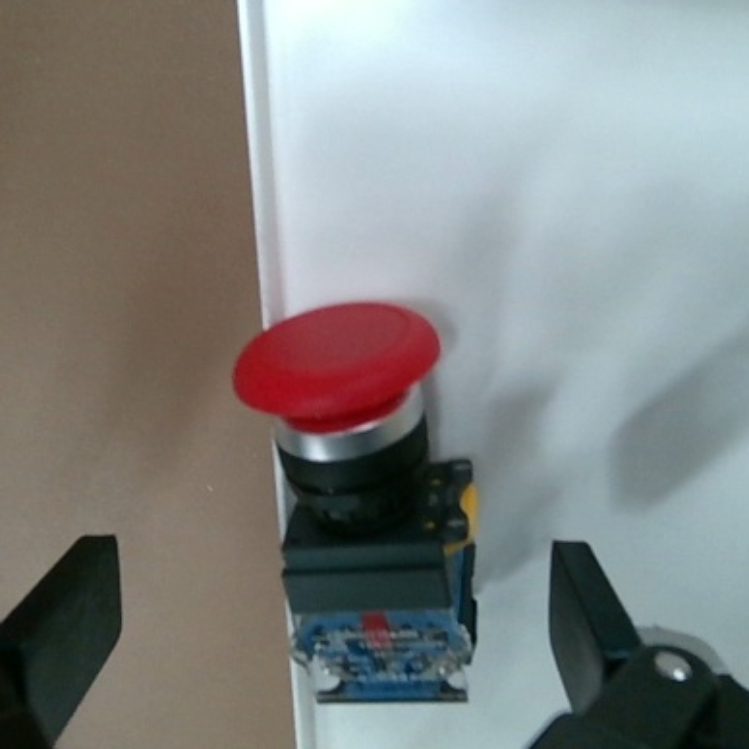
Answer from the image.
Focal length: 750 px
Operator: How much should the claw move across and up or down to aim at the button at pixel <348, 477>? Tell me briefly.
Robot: About 2 millimetres right and 24 millimetres up.
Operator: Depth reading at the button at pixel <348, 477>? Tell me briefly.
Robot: About 149 millimetres.
